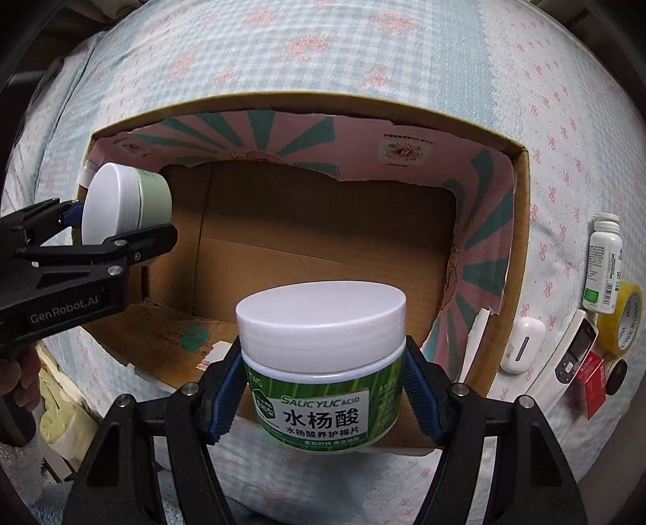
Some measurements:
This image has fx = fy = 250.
### Quick one: how much further out is the white case near 523,343 than pixel 365,400? A rough figure will do.
104 mm more distance.

### Which sits closer to the camera, the green jar near 323,364 or pixel 206,306, in this frame?
Looks like the green jar near 323,364.

### From the camera, how far is pixel 298,380? A rough figure will do.
It's 71 mm away.

### Distance, pixel 411,239 to the green jar near 323,364? A rough figure will do.
Close to 137 mm.

### What's the spatial distance between pixel 187,269 and the white case near 523,343? A rough figure will do.
That's roughly 333 mm.

### Estimate how far from the lens pixel 497,121 is. A rough figure will do.
Looks like 156 mm.

### does pixel 411,239 sit further than 100 mm away from the lens
Write 1 for yes and 0 for no.
1

### Give me the depth of pixel 187,269. A rough figure will do.
The camera is 200 mm from pixel 187,269.

